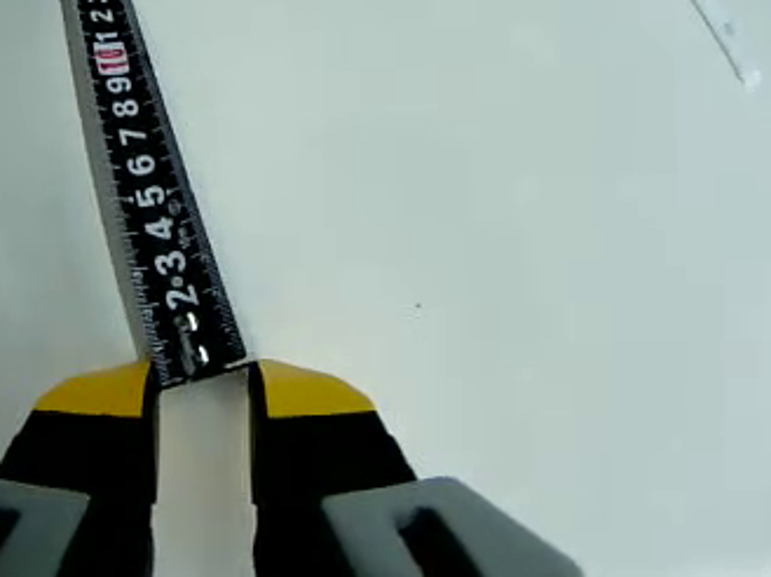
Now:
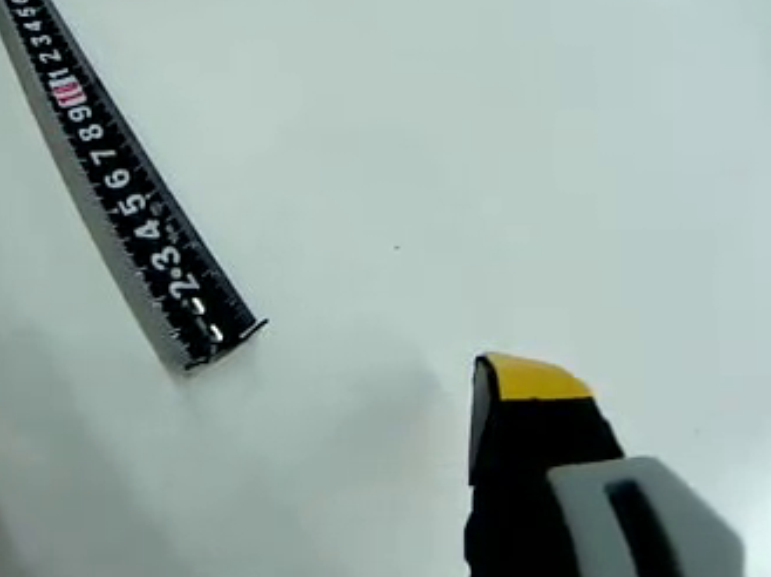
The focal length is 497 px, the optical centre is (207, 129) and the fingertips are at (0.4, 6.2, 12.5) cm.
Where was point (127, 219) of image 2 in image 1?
[141, 211]
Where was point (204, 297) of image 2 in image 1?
[200, 314]
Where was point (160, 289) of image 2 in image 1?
[156, 295]
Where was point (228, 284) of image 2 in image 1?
[227, 308]
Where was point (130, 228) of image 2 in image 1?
[141, 222]
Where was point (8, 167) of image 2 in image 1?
[34, 126]
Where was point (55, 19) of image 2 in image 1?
out of view
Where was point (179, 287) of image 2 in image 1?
[176, 297]
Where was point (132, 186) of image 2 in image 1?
[154, 177]
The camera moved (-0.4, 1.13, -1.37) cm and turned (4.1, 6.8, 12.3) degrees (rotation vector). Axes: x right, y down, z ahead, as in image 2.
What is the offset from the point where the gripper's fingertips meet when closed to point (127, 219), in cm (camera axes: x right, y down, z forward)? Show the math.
Same point in image 1: (141, 211)
Lens distortion: small
Corrected for the turn = (141, 211) rotated by (-4.1, -6.8, -12.3) degrees = (102, 269)
Disparity in y = 269 - 219 = 50 px
Pixels from centre = 269 - 129 = 140 px
Depth = (focal length * move down - pixels from centre * move ahead) / disparity = (497 * 1.13 - 140 * (-1.37)) / 50 = (561.61 - (-191.8)) / 50 = 753.41 / 50 = 15.1 cm
Right of the camera = (x - centre x) * depth / focal length = (127 - 207) * 15.1 / 497 = -2.4 cm
Down from the camera = (y - centre y) * depth / focal length = (219 - 129) * 15.1 / 497 = 2.7 cm
From the fingertips = (right, down, depth) - fingertips = (-2.4, 2.7, 15.1) - (0.4, 6.2, 12.5) = (-2.8, -3.5, 2.6) cm
Would closing now pinch that exact spot? no
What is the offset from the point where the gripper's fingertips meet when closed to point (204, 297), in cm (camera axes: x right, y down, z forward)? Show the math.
Same point in image 1: (200, 314)
Lens distortion: small
Corrected for the turn = (200, 314) rotated by (-4.1, -6.8, -12.3) degrees = (185, 360)
Disparity in y = 360 - 297 = 63 px
Pixels from centre = 360 - 129 = 231 px
Depth = (focal length * move down - pixels from centre * move ahead) / disparity = (497 * 1.13 - 231 * (-1.37)) / 63 = (561.61 - (-316.47)) / 63 = 878.08 / 63 = 13.9 cm
Right of the camera: about -0.1 cm
Down from the camera: about 4.9 cm
From the fingertips = (right, down, depth) - fingertips = (-0.1, 4.9, 13.9) - (0.4, 6.2, 12.5) = (-0.5, -1.3, 1.4) cm
Would closing now pinch that exact spot? maybe
